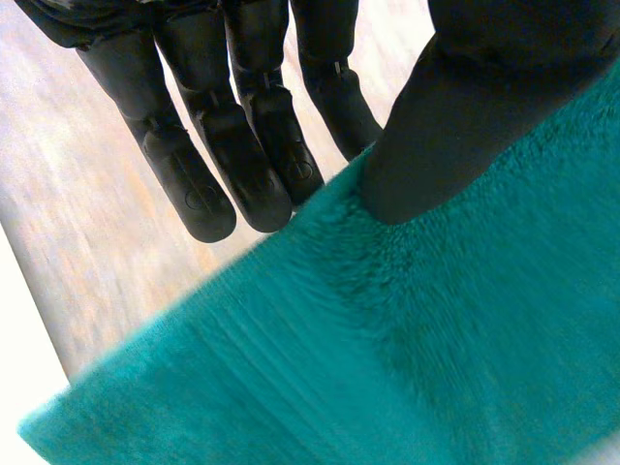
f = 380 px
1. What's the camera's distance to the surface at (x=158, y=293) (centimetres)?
60.4
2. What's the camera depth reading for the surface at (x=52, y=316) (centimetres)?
60.3
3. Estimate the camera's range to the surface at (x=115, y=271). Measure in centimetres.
61.1
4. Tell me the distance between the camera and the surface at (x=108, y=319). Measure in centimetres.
59.7
